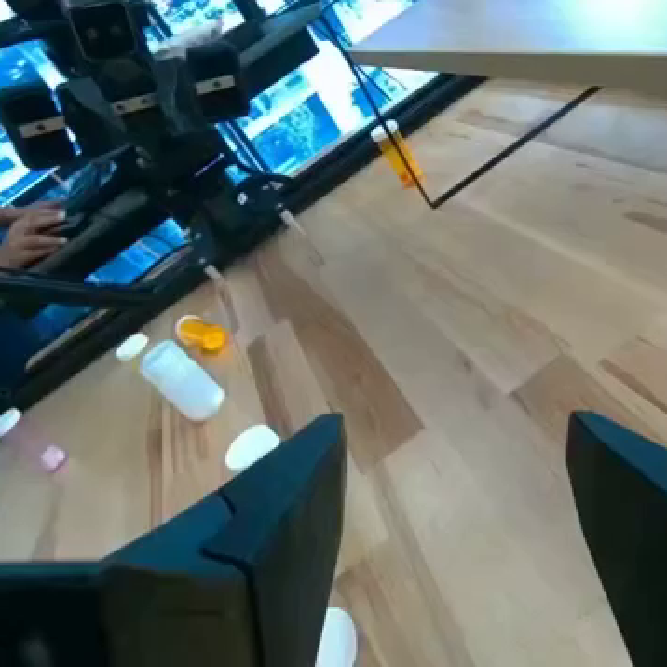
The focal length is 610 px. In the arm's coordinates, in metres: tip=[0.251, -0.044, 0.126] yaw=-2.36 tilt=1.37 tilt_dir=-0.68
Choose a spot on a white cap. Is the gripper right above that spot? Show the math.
White cap: pixel (133, 343)
Going straight down, the gripper lands: below the image
Gap right in the image ≈ -0.305 m
Gap up in the image ≈ 0.319 m
Image right, in the arm's axes = (cos(yaw), sin(yaw)) = (cos(-2.36), sin(-2.36)) = (-0.710, -0.704)
Image up, in the arm's axes = (-sin(yaw), cos(yaw)) = (0.704, -0.710)
Move = gap right × image right + gap up × image up = -0.305 × (-0.710, -0.704) + 0.319 × (0.704, -0.710) = (0.441, -0.012) m
Goal = tip + move = (0.251, -0.044) + (0.441, -0.012) = (0.692, -0.056) m
Distance to move = √(0.441² + (-0.012)²) = 0.441 m
Lined up (within 0.02 m)? 0.441 ≥ 0.02, so no
